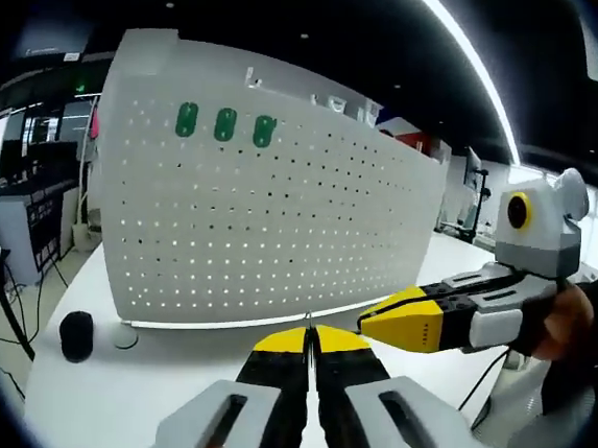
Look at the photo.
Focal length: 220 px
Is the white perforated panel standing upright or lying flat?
The white perforated panel is standing upright.
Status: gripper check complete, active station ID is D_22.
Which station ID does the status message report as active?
The active station ID is D_22.
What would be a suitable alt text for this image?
A wide-angle view of yellow-tipped robot grippers over a white table, with a white perforated board behind them.
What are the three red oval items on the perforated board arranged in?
The three oval items are green rather than red, and they are arranged in a row near the top of the board.
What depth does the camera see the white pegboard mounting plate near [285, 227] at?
13.1 inches
